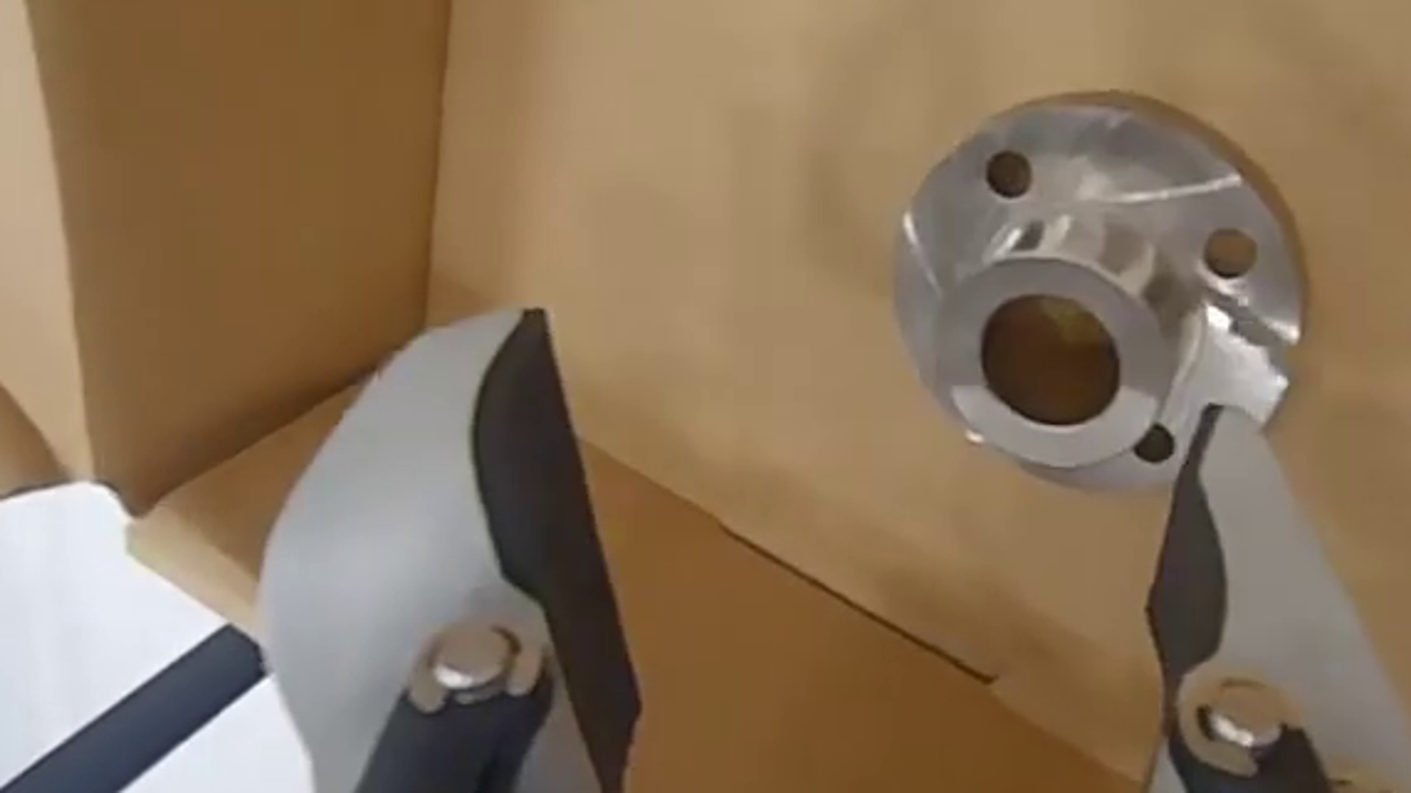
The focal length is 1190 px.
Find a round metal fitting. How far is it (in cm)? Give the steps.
Position in the image: (1103, 285)
Opposite edges: (933, 392), (1262, 186)
Span in pixels = sqrt((1262 - 933)**2 + (392 - 186)**2) = 388 px
Physical span ~ 5.2 cm
Depth = focal length * physical span / span in pixels = 1190 * 5.2 / 388 = 15.9 cm
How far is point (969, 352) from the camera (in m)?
0.166
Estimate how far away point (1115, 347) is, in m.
0.158
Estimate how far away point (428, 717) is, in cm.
8.7
